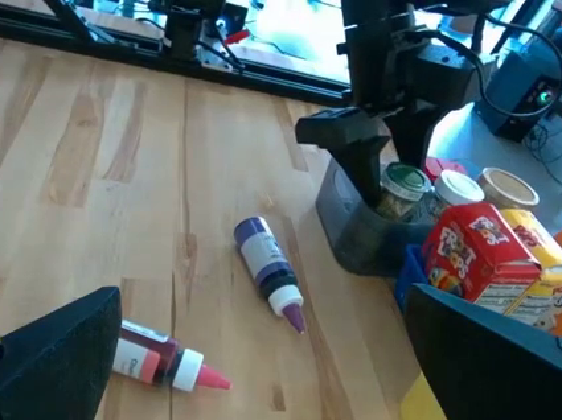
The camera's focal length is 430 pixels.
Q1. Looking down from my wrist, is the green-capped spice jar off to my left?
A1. no

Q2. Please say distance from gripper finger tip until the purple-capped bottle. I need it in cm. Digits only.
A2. 27.3

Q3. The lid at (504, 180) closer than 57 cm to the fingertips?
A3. yes

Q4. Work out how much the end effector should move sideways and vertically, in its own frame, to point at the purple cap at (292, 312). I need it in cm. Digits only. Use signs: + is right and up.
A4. (4.0, -13.1)

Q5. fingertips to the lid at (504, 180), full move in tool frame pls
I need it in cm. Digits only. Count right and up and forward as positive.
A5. (26.3, -4.2, 32.8)

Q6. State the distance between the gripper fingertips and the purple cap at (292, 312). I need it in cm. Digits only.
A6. 26.2

